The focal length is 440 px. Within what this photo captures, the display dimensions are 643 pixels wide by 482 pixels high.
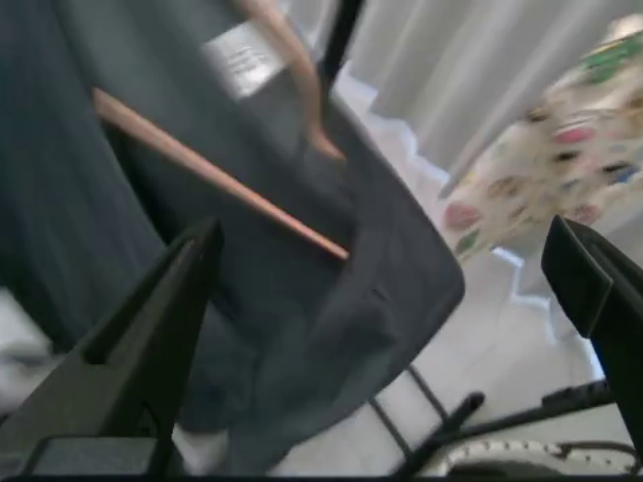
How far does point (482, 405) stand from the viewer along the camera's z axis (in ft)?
3.72

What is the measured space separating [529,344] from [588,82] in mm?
1039

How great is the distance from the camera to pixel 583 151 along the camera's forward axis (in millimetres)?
490

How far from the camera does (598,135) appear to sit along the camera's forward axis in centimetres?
47.1

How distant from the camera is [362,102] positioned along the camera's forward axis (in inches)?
63.54

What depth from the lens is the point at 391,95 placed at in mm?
1517

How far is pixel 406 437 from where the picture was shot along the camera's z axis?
1047 millimetres

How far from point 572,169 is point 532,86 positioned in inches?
28.84

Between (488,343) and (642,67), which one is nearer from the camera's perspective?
(642,67)

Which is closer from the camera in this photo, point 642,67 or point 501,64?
point 642,67

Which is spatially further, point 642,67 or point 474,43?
point 474,43

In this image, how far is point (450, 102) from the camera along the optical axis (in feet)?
4.46

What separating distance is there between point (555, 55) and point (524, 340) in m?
0.81

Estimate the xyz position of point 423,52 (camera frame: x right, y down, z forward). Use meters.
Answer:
(0.332, -0.608, 1.367)

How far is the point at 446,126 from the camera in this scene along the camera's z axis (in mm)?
1412

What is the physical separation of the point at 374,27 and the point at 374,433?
1.29m

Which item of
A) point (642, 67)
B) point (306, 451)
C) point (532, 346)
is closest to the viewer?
point (642, 67)

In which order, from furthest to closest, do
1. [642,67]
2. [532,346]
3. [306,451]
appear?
[532,346]
[306,451]
[642,67]

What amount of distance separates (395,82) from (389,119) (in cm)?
15.1

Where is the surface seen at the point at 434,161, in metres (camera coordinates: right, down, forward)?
(0.405, -0.284, 1.515)

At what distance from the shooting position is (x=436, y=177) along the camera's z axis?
1.51 meters

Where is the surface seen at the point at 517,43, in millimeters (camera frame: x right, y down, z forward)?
(530, -534, 1121)

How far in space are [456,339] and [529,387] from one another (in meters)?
0.26
